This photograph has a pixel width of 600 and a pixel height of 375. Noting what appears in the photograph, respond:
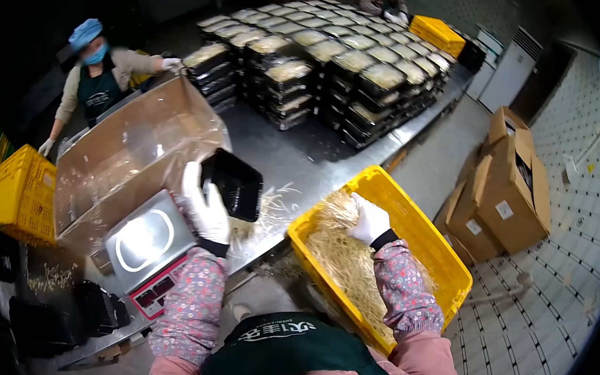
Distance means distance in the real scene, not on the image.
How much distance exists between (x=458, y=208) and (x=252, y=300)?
5.066ft

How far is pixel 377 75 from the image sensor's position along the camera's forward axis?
2.054 ft

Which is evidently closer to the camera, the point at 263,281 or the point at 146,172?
the point at 146,172

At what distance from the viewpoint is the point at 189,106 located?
817 mm

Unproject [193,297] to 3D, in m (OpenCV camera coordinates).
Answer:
(-0.181, 0.190, 0.311)

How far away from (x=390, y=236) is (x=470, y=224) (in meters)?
1.20

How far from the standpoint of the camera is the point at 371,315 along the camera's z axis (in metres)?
0.61

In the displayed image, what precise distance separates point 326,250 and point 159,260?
0.54 metres

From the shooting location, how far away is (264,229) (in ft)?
2.19

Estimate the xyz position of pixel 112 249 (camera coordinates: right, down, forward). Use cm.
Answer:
(-58.5, 20.2, 48.0)

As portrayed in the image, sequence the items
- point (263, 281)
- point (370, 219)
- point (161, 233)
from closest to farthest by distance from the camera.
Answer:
point (370, 219)
point (161, 233)
point (263, 281)

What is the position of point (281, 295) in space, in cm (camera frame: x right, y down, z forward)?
(-11.5, 69.3, 129.0)

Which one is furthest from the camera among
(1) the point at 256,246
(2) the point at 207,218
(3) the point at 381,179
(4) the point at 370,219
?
(3) the point at 381,179

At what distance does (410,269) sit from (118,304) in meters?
0.88

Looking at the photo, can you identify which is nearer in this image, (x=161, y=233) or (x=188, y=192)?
(x=188, y=192)

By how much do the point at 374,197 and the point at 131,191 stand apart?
2.817ft

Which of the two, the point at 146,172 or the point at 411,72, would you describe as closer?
the point at 146,172

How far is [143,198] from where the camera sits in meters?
0.57

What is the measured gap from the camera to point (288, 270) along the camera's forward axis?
1368 millimetres

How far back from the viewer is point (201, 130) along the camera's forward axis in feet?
2.71

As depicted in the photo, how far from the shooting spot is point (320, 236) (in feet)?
2.61

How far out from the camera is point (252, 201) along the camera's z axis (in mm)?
519

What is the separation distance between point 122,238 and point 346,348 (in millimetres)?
663
